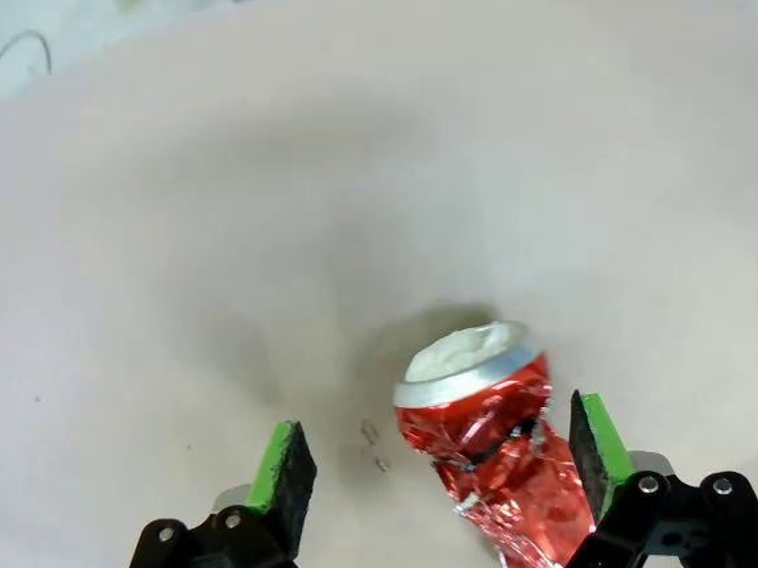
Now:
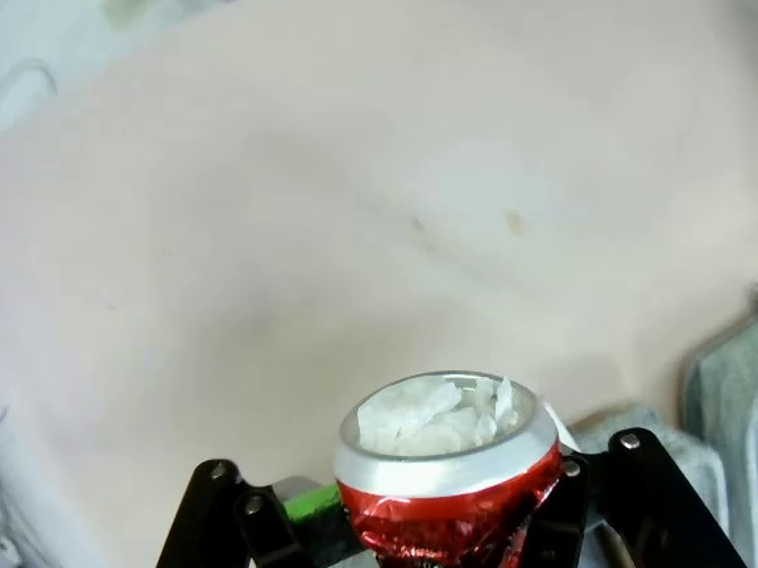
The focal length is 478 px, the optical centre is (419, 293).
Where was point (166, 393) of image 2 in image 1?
[50, 543]
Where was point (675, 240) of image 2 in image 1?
[721, 449]
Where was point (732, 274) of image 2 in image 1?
out of view
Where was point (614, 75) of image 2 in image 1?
[706, 222]
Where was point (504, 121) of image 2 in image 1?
[533, 286]
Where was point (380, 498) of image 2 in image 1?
moved
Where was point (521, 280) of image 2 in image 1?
hidden
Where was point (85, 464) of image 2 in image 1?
out of view
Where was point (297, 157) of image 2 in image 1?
[200, 305]
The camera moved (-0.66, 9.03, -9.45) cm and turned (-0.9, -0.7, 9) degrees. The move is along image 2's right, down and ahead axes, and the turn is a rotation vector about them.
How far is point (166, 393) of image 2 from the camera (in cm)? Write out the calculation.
Same point in image 1: (50, 543)
Lens distortion: too large to triangulate
Depth by eye: about 26.4 cm
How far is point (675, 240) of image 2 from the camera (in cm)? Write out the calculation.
Same point in image 1: (721, 449)
Lens distortion: too large to triangulate
Depth by eye: about 30.2 cm
